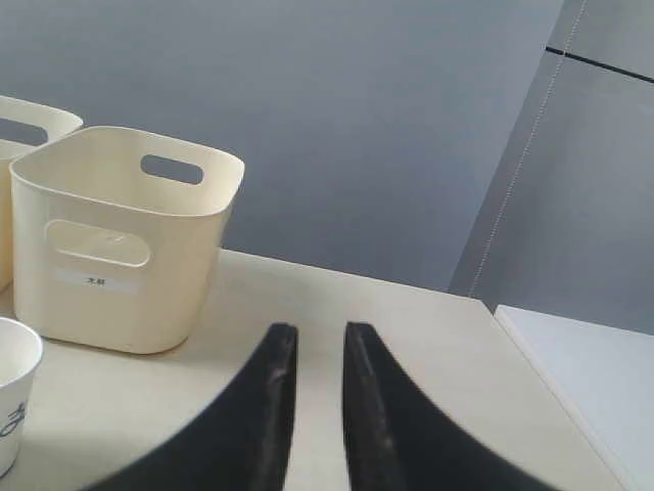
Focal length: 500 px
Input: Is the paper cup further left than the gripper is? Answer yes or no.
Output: yes
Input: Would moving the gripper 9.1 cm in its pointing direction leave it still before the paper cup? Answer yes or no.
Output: yes
